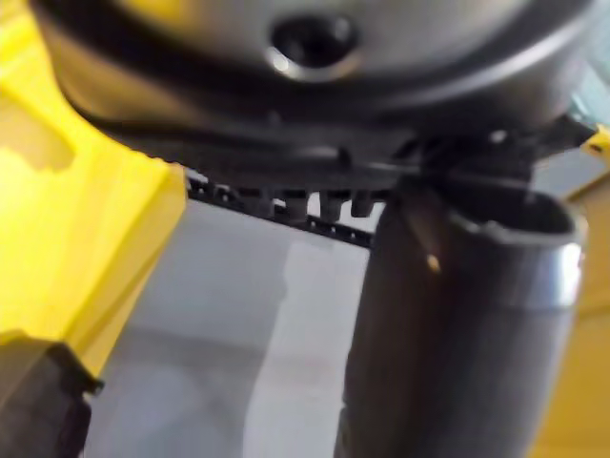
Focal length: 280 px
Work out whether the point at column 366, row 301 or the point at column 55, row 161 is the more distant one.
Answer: point at column 55, row 161
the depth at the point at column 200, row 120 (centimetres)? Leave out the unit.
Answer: 4.8
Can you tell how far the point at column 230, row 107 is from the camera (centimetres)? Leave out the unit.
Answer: 4.6
